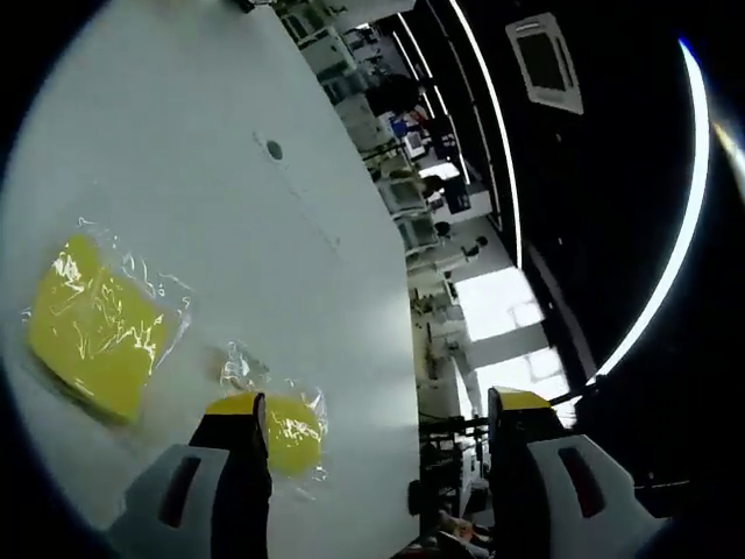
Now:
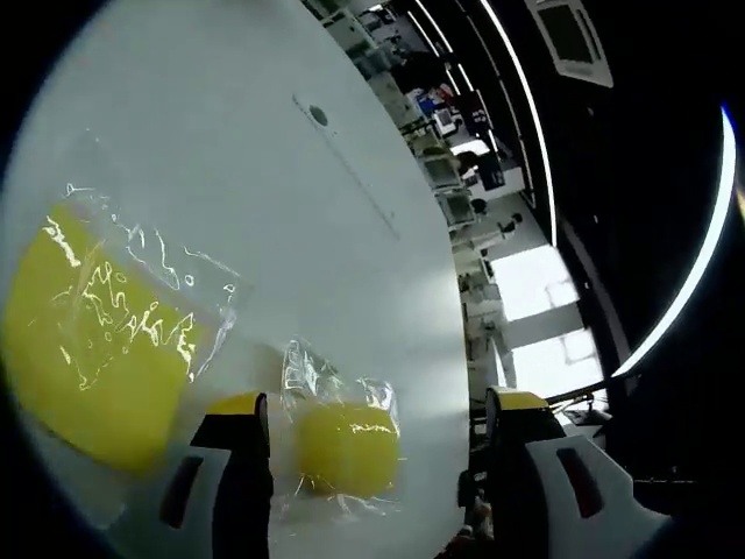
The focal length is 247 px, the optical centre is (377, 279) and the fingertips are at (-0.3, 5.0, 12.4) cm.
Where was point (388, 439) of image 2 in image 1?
[311, 436]
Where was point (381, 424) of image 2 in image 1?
[304, 421]
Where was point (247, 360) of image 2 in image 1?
[197, 354]
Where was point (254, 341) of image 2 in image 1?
[205, 343]
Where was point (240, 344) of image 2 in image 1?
[193, 343]
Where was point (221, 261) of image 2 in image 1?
[184, 282]
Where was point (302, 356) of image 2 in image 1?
[238, 354]
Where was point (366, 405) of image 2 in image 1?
[291, 402]
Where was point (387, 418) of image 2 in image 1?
[311, 416]
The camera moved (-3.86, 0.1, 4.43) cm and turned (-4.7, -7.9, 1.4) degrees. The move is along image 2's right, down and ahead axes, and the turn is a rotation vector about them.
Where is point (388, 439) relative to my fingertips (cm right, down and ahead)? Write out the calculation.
Same point in image 1: (311, 436)
Lens distortion: too large to triangulate
Depth ≈ 16.1 cm
Right of the camera ≈ 0.8 cm
Down from the camera ≈ 12.3 cm
Offset = (right, down, depth) - fingertips = (0.8, 12.3, 16.1) - (-0.3, 5.0, 12.4) = (1.1, 7.3, 3.7) cm
Between the fingers? no
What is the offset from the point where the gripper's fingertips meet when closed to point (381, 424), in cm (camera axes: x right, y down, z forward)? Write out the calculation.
Same point in image 1: (304, 421)
Lens distortion: too large to triangulate
Depth ≈ 16.1 cm
Right of the camera ≈ 0.3 cm
Down from the camera ≈ 10.8 cm
Offset = (right, down, depth) - fingertips = (0.3, 10.8, 16.1) - (-0.3, 5.0, 12.4) = (0.6, 5.8, 3.7) cm
Between the fingers? no
